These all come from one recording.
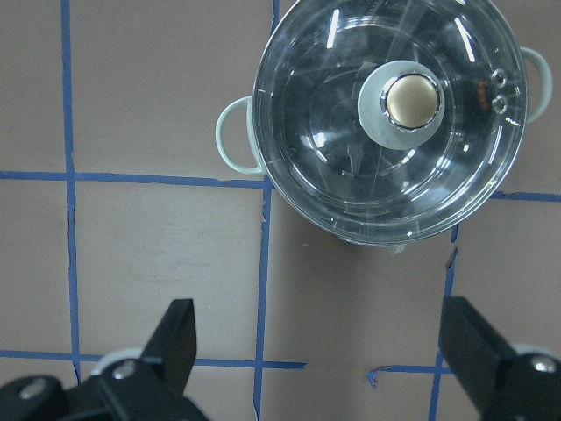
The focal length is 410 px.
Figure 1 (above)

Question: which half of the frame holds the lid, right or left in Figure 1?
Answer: Right

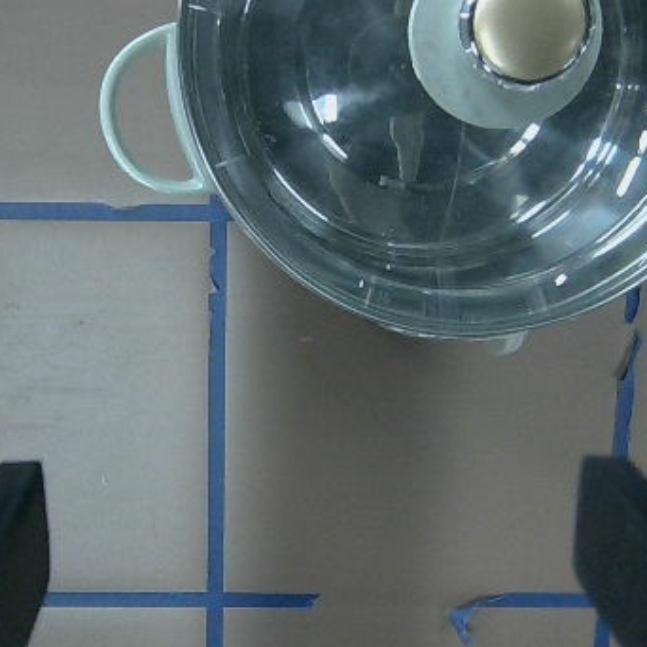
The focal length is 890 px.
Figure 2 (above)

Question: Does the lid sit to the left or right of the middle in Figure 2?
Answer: Right

